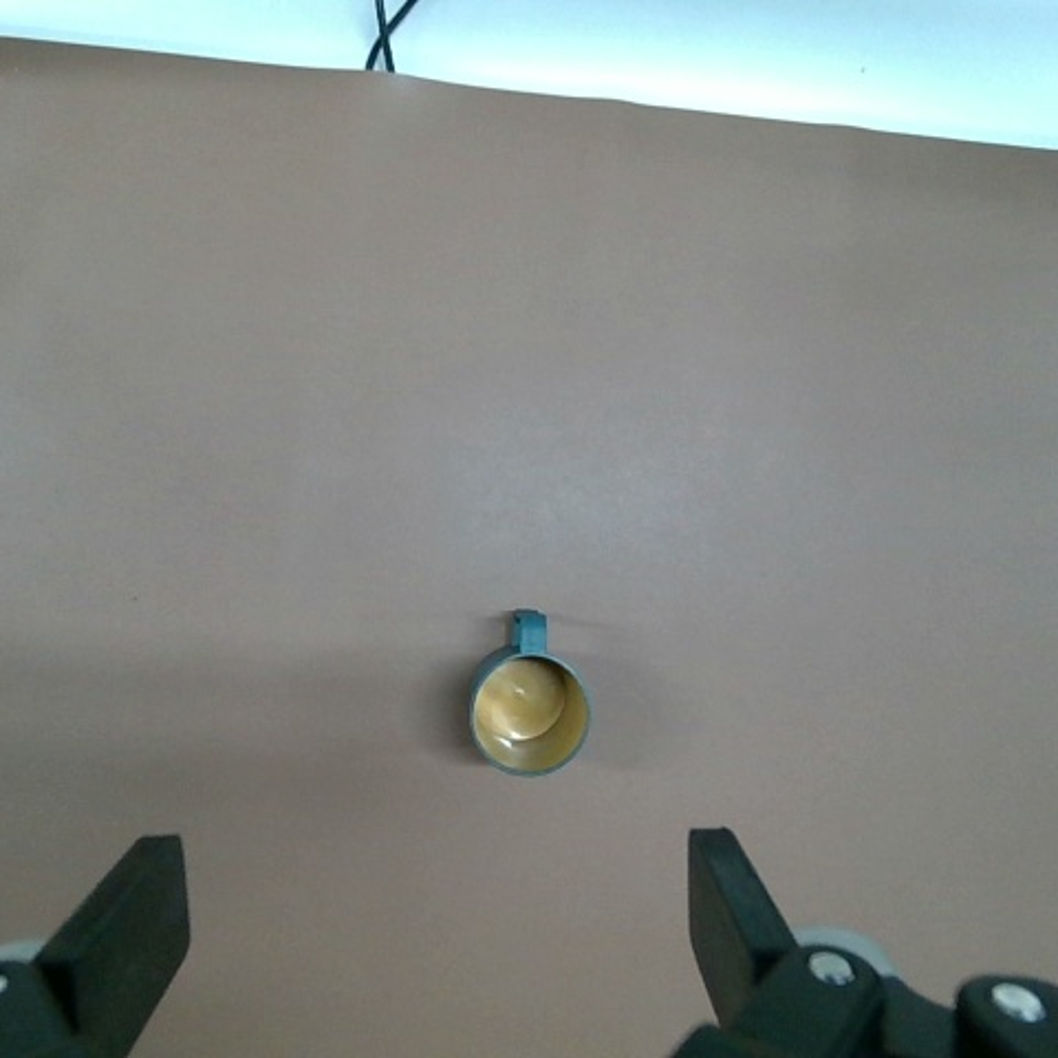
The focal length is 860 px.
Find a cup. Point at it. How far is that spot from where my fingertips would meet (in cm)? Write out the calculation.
Where the fingertips would meet: pixel (443, 843), depth ≈ 16.4 cm
Cup: pixel (530, 706), depth ≈ 64.6 cm
Ahead = object depth - fingertip depth = 64.6 - 16.4 = 48.2 cm
Right of the fingertips ≈ 3.4 cm
Down from the fingertips ≈ 7.2 cm
Total distance = √(ahead² + right² + down²) = √(48.2² + 3.4² + 7.2²) = 48.9 cm
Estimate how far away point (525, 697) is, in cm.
64.6
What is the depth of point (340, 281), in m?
0.66
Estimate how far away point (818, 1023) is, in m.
0.10
